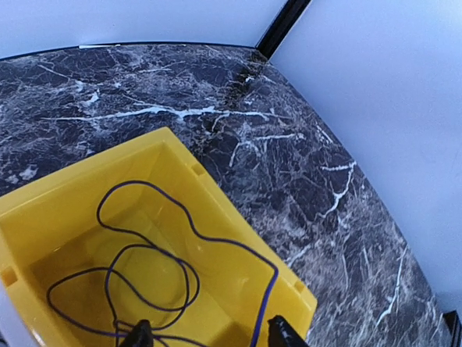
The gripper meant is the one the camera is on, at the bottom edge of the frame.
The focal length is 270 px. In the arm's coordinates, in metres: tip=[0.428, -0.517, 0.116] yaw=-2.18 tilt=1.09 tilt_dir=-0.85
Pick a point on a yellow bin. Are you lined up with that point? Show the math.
Yellow bin: pixel (41, 234)
Where the gripper would land if it went straight down: (155, 340)
Error right in the picture ≈ -0.082 m
Error up in the picture ≈ 0.045 m
Picture right, in the arm's axes = (cos(yaw), sin(yaw)) = (cos(-2.18), sin(-2.18)) = (-0.572, -0.820)
Picture up, in the arm's axes = (-sin(yaw), cos(yaw)) = (0.820, -0.572)
Move = error right × picture right + error up × picture up = -0.082 × (-0.572, -0.820) + 0.045 × (0.820, -0.572) = (0.084, 0.041) m
New position = tip + move = (0.428, -0.517) + (0.084, 0.041) = (0.512, -0.476) m
Distance to move = √(0.084² + 0.041²) = 0.093 m
Lined up (within 0.02 m)? 0.093 ≥ 0.02, so no
